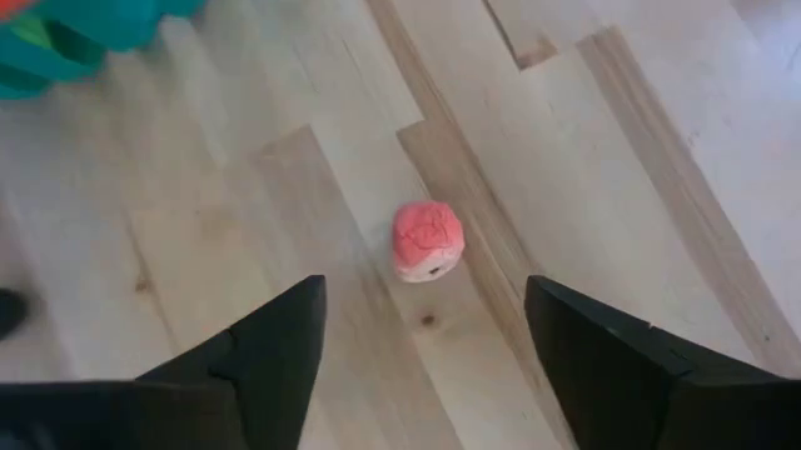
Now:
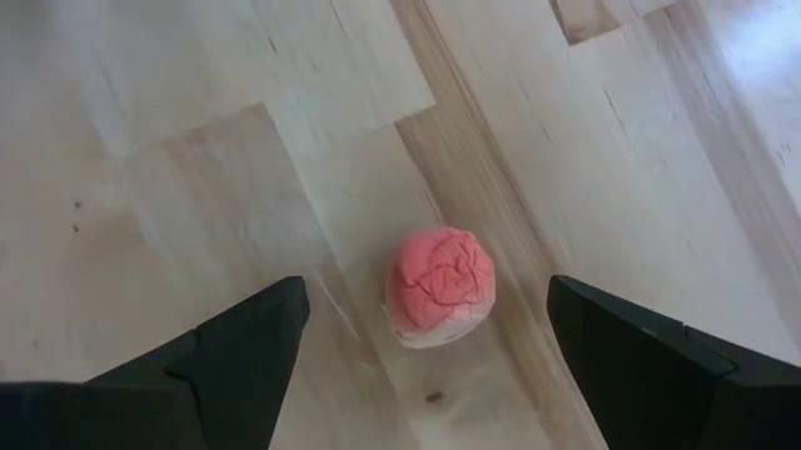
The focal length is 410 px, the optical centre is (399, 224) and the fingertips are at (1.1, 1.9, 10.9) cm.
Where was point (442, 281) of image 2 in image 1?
[423, 234]
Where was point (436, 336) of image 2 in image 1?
[420, 270]
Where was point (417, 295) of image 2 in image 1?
[407, 243]
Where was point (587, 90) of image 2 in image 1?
[534, 101]
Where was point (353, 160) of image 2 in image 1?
[368, 160]
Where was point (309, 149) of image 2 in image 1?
[340, 154]
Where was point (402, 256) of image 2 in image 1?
[397, 219]
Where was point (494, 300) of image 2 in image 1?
[463, 246]
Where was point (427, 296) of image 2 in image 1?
[413, 243]
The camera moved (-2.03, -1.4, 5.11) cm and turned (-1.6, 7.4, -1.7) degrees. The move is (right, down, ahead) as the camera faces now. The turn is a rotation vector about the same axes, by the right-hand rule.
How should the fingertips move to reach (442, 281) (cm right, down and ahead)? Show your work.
In image 1: (423, 234)
Lens distortion: small
With the camera's turn undone = (423, 234) rotated by (1.6, -7.4, 1.7) degrees = (370, 222)
Parallax in x = 370 − 442 = -72 px
Pixels from centre = 370 − 399 = -29 px
Depth = (focal length × move right − pixels from centre × move ahead) ÷ parallax = (410 × (-2.03) − (-29) × 5.11) ÷ (-72) = (-832.3 − (-148.19)) ÷ (-72) = -684.11 ÷ (-72) = 9.5 cm
Right of the camera = (x − centre x) × depth ÷ focal length = (442 − 399) × 9.5 ÷ 410 = 1.0 cm
Down from the camera = (y − centre y) × depth ÷ focal length = (281 − 224) × 9.5 ÷ 410 = 1.3 cm
Offset = (right, down, depth) − fingertips = (1.0, 1.3, 9.5) − (1.1, 1.9, 10.9) = (-0.1, -0.6, -1.4) cm
Between the fingers? yes
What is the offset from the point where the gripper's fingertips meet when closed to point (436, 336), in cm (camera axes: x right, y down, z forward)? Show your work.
In image 1: (420, 270)
Lens distortion: small
With the camera's turn undone = (420, 270) rotated by (1.6, -7.4, 1.7) degrees = (366, 258)
Parallax in y = 258 − 336 = -78 px
Pixels from centre = 258 − 224 = 34 px
Depth = (focal length × move down − pixels from centre × move ahead) ÷ parallax = (410 × (-1.4) − 34 × 5.11) ÷ (-78) = (-574 − 173.74) ÷ (-78) = -747.74 ÷ (-78) = 9.6 cm
Right of the camera = (x − centre x) × depth ÷ focal length = (436 − 399) × 9.6 ÷ 410 = 0.9 cm
Down from the camera = (y − centre y) × depth ÷ focal length = (336 − 224) × 9.6 ÷ 410 = 2.6 cm
Offset = (right, down, depth) − fingertips = (0.9, 2.6, 9.6) − (1.1, 1.9, 10.9) = (-0.2, 0.7, -1.3) cm
Between the fingers? yes
